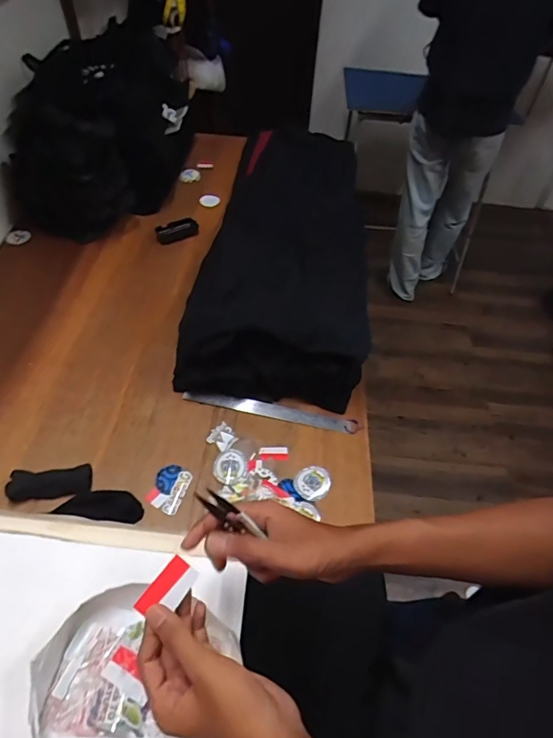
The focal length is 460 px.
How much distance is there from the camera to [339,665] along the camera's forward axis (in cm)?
65.4

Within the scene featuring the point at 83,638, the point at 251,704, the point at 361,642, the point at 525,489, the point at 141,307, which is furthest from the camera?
the point at 525,489

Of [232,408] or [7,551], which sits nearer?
[7,551]

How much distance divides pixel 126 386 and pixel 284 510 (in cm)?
56.6

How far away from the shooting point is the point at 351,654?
0.66 meters

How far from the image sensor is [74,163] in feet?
3.48

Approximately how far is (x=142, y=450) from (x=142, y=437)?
2.9 cm

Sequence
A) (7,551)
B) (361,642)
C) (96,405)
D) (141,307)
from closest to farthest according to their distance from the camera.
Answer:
(7,551) → (361,642) → (96,405) → (141,307)

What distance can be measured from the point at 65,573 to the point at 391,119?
74.99 inches

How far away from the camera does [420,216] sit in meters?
1.96

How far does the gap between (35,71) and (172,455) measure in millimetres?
1109

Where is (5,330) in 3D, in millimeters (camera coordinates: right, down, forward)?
(-602, -85, 1030)

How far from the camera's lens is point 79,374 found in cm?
91.2

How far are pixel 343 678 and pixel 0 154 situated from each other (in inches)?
52.42

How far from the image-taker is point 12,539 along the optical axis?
0.55 m

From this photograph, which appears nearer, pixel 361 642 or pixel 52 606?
pixel 52 606

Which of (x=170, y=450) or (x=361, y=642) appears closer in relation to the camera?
(x=361, y=642)

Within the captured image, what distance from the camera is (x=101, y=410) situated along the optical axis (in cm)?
86.2

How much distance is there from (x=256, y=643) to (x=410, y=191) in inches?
68.12

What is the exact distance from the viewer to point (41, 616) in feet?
1.67

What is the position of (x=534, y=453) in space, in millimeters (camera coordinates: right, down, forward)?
(1015, 333, 1826)

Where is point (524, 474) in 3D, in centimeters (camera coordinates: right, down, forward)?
(94.2, 40.0, 176.2)

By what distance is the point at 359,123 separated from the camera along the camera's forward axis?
191.3 centimetres
